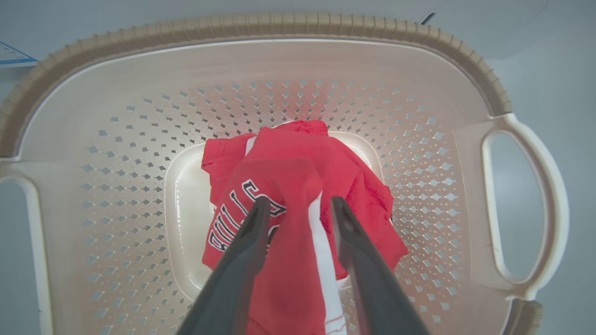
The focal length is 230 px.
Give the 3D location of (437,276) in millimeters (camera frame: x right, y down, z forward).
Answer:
(96, 78, 156)

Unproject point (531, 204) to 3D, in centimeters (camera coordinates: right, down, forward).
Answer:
(28.6, 4.9, 26.8)

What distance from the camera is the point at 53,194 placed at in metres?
0.121

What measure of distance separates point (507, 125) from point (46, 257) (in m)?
0.250

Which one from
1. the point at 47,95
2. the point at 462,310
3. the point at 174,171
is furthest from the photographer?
the point at 174,171

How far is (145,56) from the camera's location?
10.3 centimetres

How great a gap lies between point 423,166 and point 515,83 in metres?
0.247

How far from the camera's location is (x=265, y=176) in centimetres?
11.4

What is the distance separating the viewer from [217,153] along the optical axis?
0.178 metres

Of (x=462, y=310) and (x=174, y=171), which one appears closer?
(x=462, y=310)

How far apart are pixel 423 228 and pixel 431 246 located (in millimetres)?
13

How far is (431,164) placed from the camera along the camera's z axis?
6.12 inches

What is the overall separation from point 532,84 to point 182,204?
444mm

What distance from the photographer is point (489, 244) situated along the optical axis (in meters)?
0.125

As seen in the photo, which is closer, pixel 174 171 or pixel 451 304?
pixel 451 304

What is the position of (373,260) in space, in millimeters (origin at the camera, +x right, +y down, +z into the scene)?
(23, 29, 69)

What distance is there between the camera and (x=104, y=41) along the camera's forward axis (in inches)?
3.67

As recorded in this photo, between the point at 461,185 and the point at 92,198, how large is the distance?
235 mm

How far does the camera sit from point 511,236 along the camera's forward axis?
26.1 centimetres

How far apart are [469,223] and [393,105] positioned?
8.7 cm

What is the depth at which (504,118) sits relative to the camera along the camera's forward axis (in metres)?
0.110

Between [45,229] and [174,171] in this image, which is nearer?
[45,229]

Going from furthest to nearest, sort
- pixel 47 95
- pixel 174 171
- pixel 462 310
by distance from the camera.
pixel 174 171
pixel 462 310
pixel 47 95
